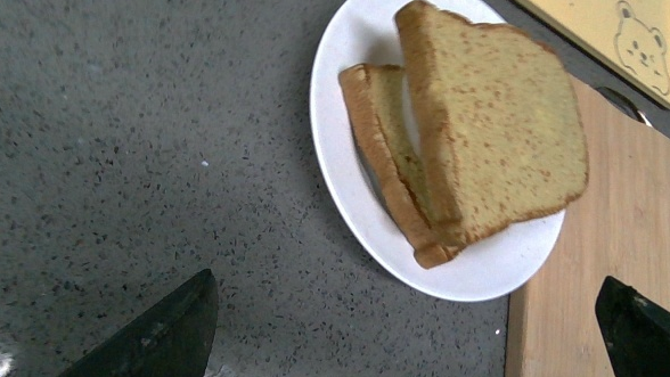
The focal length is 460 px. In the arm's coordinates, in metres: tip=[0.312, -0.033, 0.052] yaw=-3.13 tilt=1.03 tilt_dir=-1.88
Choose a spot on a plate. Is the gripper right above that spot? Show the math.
Plate: at (493, 265)
Where the gripper would land: (242, 349)
Gap right in the image ≈ 0.141 m
Gap up in the image ≈ 0.056 m
Image right, in the arm's axes = (cos(yaw), sin(yaw)) = (cos(-3.13), sin(-3.13)) = (-1.000, -0.012)
Image up, in the arm's axes = (-sin(yaw), cos(yaw)) = (0.012, -1.000)
Move = gap right × image right + gap up × image up = 0.141 × (-1.000, -0.012) + 0.056 × (0.012, -1.000) = (-0.140, -0.058) m
New position = tip + move = (0.312, -0.033) + (-0.140, -0.058) = (0.172, -0.091) m
Length of the move = √((-0.140)² + (-0.058)²) = 0.152 m
Lined up (within 0.02 m)? 0.152 ≥ 0.02, so no
